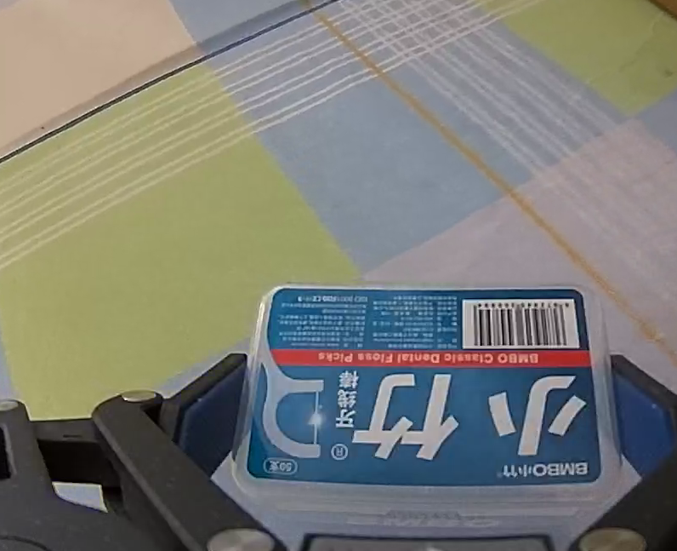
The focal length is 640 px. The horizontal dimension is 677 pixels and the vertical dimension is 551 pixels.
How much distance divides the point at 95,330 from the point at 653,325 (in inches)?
8.49

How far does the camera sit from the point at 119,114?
1.034 ft

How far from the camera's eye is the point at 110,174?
29.3 cm

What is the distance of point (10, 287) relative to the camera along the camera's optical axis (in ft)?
0.864

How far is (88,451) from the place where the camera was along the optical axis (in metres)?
0.095

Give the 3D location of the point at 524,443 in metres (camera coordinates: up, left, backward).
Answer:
(-0.033, -0.035, -0.116)

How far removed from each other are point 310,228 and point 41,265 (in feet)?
0.414

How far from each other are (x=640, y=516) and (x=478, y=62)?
274 millimetres

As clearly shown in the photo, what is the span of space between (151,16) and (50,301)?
0.201 meters

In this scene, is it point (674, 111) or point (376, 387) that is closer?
point (376, 387)

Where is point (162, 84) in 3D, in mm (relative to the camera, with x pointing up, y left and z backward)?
(100, 97, -323)

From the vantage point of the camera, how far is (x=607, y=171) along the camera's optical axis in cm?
25.2

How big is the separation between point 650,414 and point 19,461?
0.104 m

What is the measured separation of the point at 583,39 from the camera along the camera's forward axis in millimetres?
300

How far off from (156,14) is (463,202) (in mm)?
237

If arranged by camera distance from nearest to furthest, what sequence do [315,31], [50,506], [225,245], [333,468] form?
[50,506], [333,468], [225,245], [315,31]

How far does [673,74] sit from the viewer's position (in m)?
0.278

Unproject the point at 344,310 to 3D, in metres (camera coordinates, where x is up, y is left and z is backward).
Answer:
(-0.007, -0.001, -0.134)

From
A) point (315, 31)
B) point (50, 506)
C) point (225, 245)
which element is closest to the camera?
point (50, 506)

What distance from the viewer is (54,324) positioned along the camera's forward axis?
0.249m

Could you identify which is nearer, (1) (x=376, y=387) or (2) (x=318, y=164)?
(1) (x=376, y=387)

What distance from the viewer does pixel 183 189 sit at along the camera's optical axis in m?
0.280

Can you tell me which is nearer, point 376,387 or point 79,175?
point 376,387
